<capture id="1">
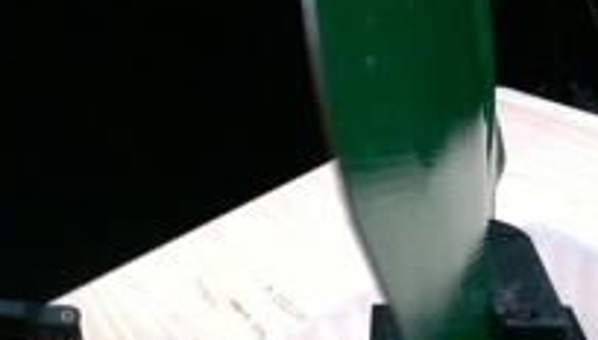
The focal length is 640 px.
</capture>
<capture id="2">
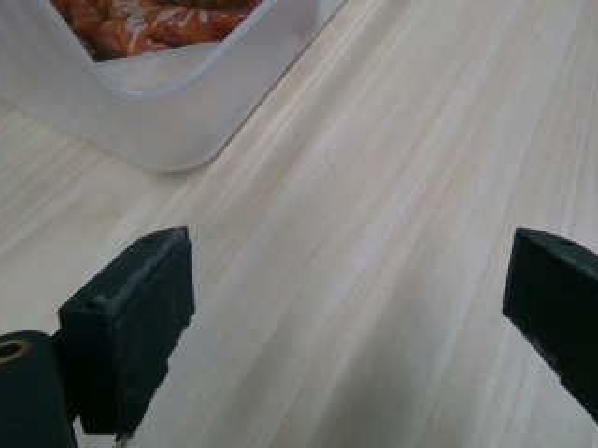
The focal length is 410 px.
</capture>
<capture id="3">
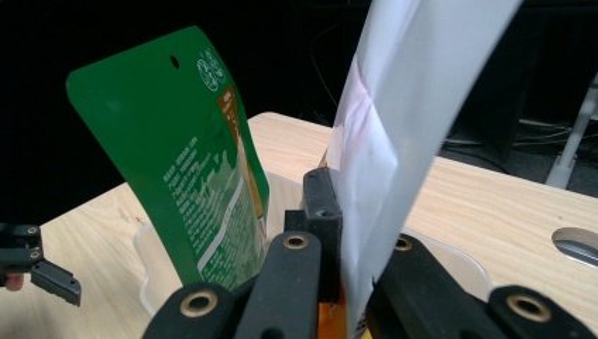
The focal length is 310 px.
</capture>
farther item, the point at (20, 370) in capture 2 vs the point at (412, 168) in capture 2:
The point at (412, 168) in capture 2.
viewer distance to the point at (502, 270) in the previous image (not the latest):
14.7 centimetres.
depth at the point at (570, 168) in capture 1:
45.4 centimetres.
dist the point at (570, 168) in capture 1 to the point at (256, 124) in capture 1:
69.8 centimetres.
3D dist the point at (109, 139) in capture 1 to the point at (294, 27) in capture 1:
33.9 centimetres.
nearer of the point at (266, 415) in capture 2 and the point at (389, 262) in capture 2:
The point at (266, 415) in capture 2.
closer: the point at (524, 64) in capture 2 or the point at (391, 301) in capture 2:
The point at (391, 301) in capture 2.
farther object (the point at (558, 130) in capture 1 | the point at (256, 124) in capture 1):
The point at (256, 124) in capture 1.
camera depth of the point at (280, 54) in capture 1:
108.0 centimetres.
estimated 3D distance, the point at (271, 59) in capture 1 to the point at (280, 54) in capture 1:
1.8 centimetres.
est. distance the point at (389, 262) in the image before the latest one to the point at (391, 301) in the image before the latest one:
1.5 centimetres.
